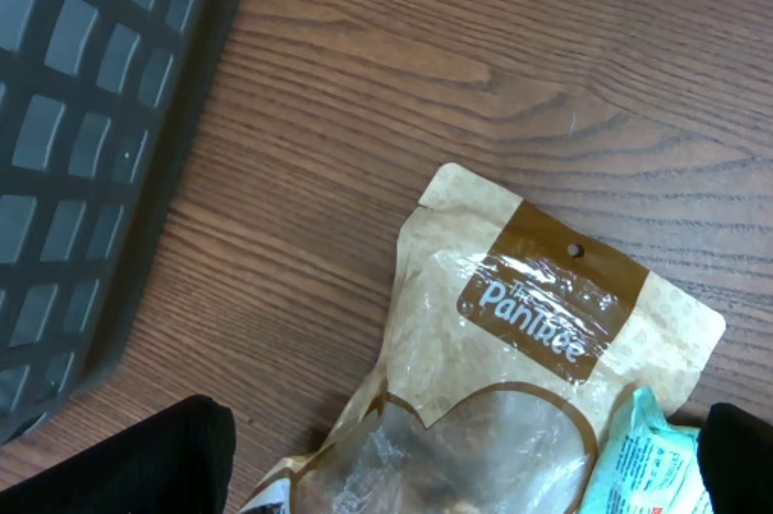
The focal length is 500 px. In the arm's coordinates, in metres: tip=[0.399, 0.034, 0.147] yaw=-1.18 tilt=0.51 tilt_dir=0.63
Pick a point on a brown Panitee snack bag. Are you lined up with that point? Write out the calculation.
Brown Panitee snack bag: at (539, 326)
Where the gripper would land: (495, 337)
Offset right in the image: about 0.019 m
Offset up in the image: about 0.005 m
Image right, in the arm's axes = (cos(yaw), sin(yaw)) = (cos(-1.18), sin(-1.18)) = (0.381, -0.925)
Image up, in the arm's axes = (-sin(yaw), cos(yaw)) = (0.925, 0.381)
Move = offset right * image right + offset up * image up = 0.019 * (0.381, -0.925) + 0.005 * (0.925, 0.381) = (0.012, -0.016) m
Target = tip + move = (0.399, 0.034) + (0.012, -0.016) = (0.411, 0.018) m
Length of the move = sqrt(0.012^2 + (-0.016)^2) = 0.02000 m
Lined up (within 0.02 m)? 0.02000 >= 0.02, so no
